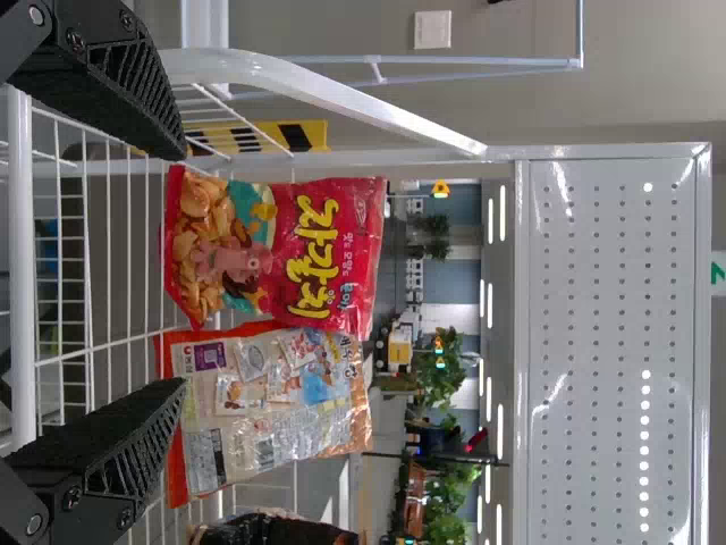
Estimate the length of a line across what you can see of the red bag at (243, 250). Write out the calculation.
Physical size ≈ 21.0 cm
Edge pixels: (166, 246), (377, 259)
Apparent size = sqrt((377 - 166)^2 + (259 - 246)^2) = 211 px
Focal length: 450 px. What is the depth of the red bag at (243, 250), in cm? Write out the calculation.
Distance = focal length * physical size / apparent size = 450 * 21.0 / 211 = 44.8 cm
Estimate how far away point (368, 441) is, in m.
0.513
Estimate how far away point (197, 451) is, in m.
0.422
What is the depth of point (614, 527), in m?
0.463
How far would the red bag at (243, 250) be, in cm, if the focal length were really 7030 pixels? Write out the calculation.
Distance = focal length * physical size / apparent size = 7030 * 21.0 / 211 = 699.7 cm
